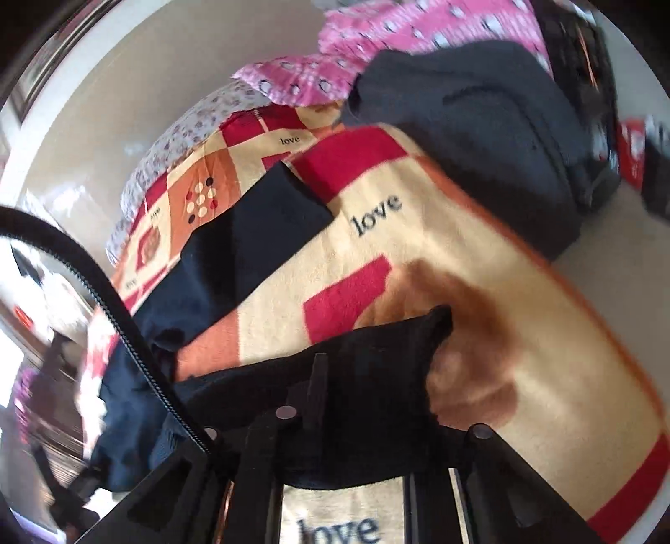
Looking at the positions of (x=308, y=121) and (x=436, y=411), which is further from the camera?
(x=308, y=121)

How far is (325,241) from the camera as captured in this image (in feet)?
0.887

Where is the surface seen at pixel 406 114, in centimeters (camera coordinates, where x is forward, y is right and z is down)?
(34.7, 11.8, -31.3)

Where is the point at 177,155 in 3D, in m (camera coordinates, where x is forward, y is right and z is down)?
(0.741, -0.611, -0.546)

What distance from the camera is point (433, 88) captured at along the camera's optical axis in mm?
328

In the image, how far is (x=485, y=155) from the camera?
28.8 centimetres

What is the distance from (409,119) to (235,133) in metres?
0.622

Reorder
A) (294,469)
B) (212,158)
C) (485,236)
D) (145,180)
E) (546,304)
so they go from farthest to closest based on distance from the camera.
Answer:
(145,180), (212,158), (485,236), (546,304), (294,469)

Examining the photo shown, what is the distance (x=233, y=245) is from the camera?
0.969 ft

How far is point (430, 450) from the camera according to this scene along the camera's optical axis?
0.068 metres

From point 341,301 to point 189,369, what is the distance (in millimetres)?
212

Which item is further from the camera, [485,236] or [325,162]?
[325,162]

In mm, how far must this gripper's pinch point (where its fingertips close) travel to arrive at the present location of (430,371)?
59

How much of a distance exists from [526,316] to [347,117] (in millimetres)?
676

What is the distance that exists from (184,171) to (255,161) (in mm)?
282

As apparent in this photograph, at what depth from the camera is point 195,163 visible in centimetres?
67.5

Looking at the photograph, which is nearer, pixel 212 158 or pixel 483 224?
pixel 483 224

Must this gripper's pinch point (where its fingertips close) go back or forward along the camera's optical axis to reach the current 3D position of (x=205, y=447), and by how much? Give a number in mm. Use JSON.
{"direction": "back", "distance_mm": 67}

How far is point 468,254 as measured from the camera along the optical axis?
18.1 centimetres

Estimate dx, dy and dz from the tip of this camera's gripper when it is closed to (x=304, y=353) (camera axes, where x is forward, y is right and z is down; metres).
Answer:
(0.051, -0.025, 0.003)

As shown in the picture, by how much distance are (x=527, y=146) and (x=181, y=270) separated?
565 millimetres

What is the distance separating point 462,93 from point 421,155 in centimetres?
20.3

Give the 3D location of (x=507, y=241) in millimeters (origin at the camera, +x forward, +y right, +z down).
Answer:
(171, 137, -45)

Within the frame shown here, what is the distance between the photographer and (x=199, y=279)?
0.933 ft

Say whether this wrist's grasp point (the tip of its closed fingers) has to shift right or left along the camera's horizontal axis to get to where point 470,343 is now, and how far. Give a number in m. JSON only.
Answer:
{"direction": "right", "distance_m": 0.081}

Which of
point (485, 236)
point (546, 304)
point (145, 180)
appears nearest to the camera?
point (546, 304)

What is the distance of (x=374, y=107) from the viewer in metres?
0.473
